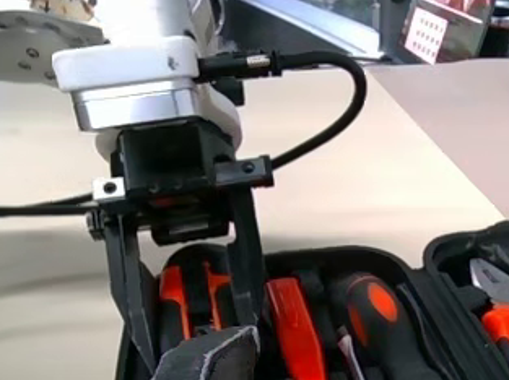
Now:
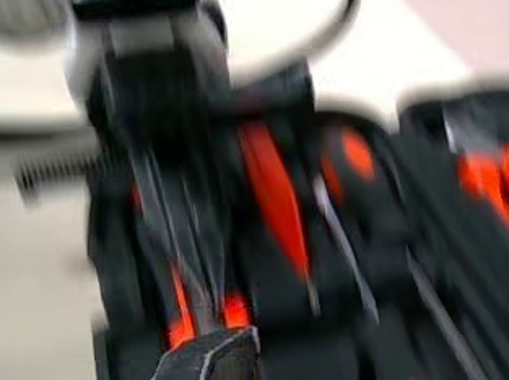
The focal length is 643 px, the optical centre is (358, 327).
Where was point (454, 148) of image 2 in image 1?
[479, 293]
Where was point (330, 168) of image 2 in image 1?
[356, 315]
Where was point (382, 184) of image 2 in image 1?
[407, 333]
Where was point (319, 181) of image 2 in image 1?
[344, 329]
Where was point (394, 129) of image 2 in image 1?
[419, 273]
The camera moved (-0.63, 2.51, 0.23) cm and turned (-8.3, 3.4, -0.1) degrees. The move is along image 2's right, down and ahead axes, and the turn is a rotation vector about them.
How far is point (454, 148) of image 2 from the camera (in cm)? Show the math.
Match in image 1: (479, 293)
Lens distortion: small
Corrected for the turn = (479, 293) rotated by (8.3, -3.4, 0.1) degrees = (442, 199)
Shift in y = 199 - 148 = 51 px
Pixels from centre = 199 - 327 = -128 px
Depth = (focal length * move down - pixels from centre * move ahead) / shift = (643 * 2.51 - (-128) * 0.23) / 51 = (1613.93 - (-29.44)) / 51 = 1643.37 / 51 = 32.2 cm
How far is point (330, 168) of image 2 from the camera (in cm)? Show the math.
Match in image 1: (356, 315)
Lens distortion: small
Corrected for the turn = (356, 315) rotated by (8.3, -3.4, 0.1) degrees = (318, 221)
Shift in y = 221 - 168 = 53 px
Pixels from centre = 221 - 327 = -106 px
Depth = (focal length * move down - pixels from centre * move ahead) / shift = (643 * 2.51 - (-106) * 0.23) / 53 = (1613.93 - (-24.38)) / 53 = 1638.31 / 53 = 30.9 cm
